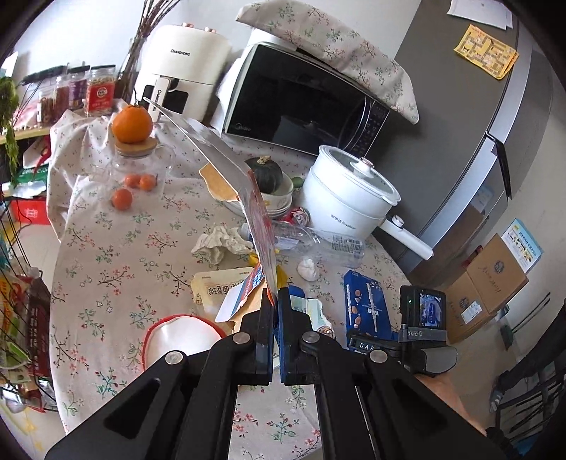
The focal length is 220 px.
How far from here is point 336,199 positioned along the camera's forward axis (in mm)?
450

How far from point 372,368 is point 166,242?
363 millimetres

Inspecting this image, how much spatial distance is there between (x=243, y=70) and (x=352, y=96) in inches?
11.95

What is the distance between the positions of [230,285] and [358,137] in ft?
1.870

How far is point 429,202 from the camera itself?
598 mm

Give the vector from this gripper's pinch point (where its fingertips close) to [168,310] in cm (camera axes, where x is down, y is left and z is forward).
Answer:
(6.4, 14.9, 13.2)

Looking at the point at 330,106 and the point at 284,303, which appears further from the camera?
the point at 330,106

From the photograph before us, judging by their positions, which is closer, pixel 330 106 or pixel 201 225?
pixel 201 225

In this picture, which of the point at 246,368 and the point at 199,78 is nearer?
the point at 246,368

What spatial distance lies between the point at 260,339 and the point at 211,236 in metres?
0.278

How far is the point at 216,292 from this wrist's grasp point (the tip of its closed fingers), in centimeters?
16.2

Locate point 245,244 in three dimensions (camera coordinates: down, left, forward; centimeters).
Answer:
(1.0, 5.2, 35.4)

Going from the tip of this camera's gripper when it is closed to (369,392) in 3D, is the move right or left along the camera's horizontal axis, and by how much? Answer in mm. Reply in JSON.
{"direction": "right", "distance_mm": 32}

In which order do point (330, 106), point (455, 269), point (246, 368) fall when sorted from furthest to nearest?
1. point (455, 269)
2. point (330, 106)
3. point (246, 368)

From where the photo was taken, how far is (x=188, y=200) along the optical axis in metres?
0.443

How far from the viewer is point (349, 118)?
21.39 inches

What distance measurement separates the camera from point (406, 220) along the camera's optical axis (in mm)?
675

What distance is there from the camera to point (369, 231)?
49.7 centimetres

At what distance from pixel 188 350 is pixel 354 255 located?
1.022 feet

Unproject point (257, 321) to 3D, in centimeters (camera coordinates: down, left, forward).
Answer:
(3.7, 0.9, 9.1)

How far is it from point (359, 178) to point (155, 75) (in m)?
0.558

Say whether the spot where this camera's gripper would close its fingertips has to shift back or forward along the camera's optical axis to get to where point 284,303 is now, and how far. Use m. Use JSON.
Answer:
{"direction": "back", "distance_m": 0.027}

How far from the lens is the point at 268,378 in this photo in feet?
0.212

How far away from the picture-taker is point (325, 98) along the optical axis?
1.567ft

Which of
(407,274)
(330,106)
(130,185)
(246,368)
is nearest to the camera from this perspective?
(246,368)

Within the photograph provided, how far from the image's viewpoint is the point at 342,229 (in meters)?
0.478

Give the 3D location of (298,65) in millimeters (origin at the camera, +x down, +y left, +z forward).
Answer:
(-404, -49, 389)
